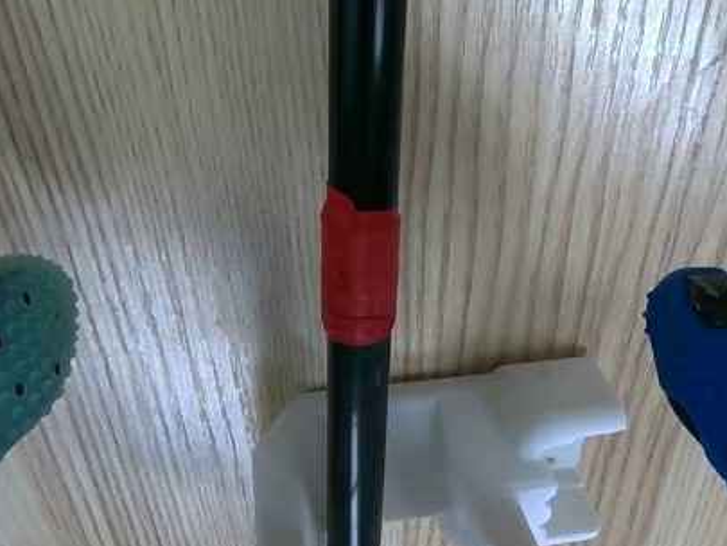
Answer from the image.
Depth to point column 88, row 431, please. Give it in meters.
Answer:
around 0.165 meters
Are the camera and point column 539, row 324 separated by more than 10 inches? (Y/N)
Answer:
N
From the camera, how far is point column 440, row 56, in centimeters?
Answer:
around 12.7 centimeters
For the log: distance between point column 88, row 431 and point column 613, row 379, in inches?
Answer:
around 5.1 inches
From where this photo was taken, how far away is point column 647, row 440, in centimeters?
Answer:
around 19.5 centimeters
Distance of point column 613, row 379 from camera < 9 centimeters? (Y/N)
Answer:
N
